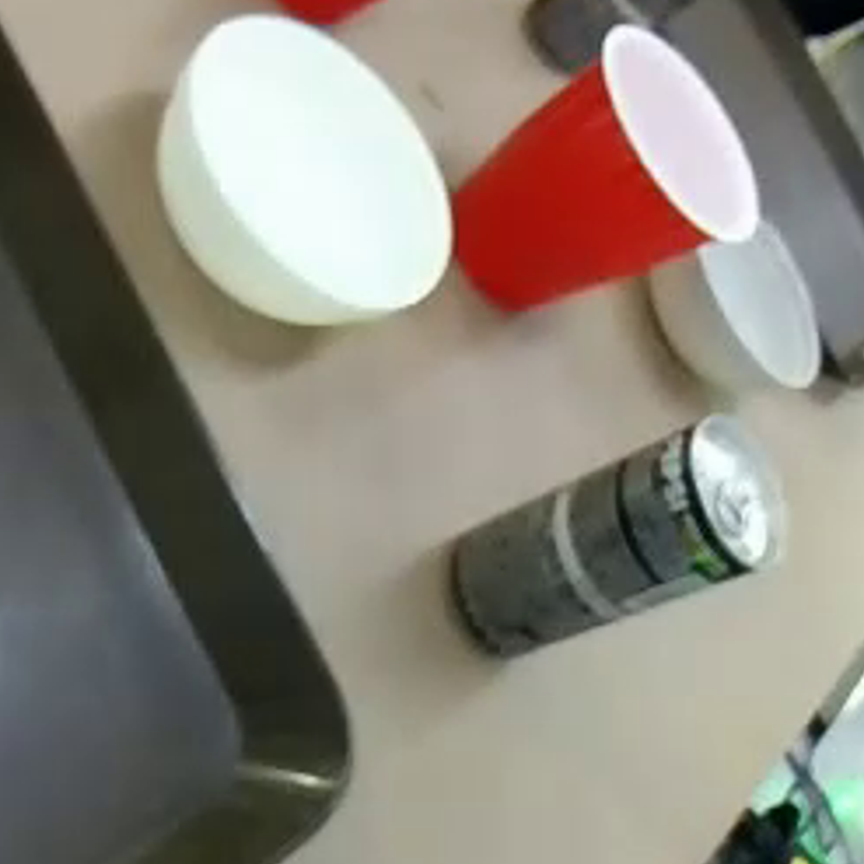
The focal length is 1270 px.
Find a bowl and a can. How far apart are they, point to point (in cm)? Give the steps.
Bowl: at (302, 187), depth ≈ 39.9 cm
Can: at (669, 526), depth ≈ 38.0 cm
Gap in the image plane ≈ 15.8 cm
Depth gap = 39.9 - 38.0 = 1.9 cm
Straight-line distance = √(gap in the image plane² + depth gap²) = √(15.8² + 1.9²) = 15.9 cm
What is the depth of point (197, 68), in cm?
38.2
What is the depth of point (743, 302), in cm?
60.6
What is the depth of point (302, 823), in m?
0.348
